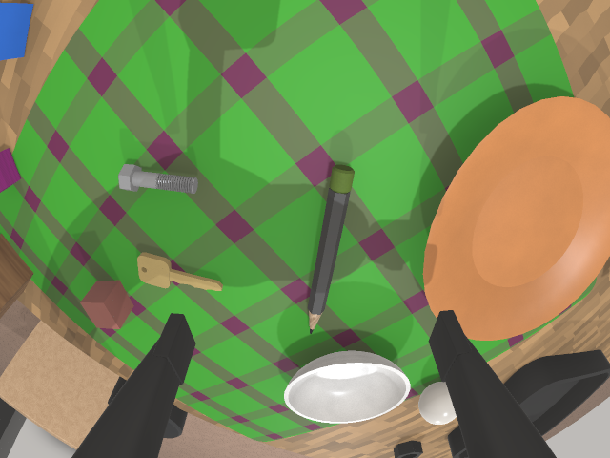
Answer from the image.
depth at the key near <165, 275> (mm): 168
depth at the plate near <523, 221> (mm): 144
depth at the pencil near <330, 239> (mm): 146
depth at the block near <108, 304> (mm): 160
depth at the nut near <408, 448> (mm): 290
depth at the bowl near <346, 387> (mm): 220
